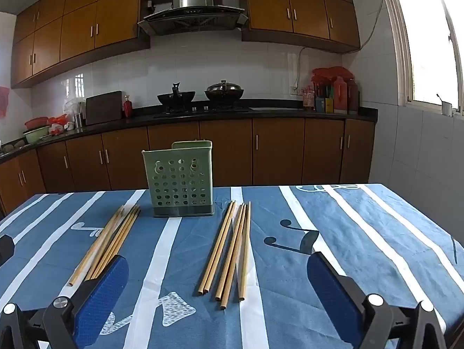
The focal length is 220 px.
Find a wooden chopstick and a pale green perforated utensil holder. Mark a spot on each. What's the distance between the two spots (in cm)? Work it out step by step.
Wooden chopstick: at (219, 241), depth ≈ 36.3 cm
Pale green perforated utensil holder: at (179, 173), depth ≈ 41.7 cm
Offset in the image plane ≈ 14.4 cm
Depth offset = 41.7 - 36.3 = 5.4 cm
Distance = sqrt(offset in the image plane^2 + depth offset^2) = sqrt(14.4^2 + 5.4^2) = 15.4 cm
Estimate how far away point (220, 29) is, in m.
1.655
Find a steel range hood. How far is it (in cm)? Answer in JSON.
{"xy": [192, 13], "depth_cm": 125.2}
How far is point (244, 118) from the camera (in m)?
1.502
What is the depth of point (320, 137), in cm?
157.2
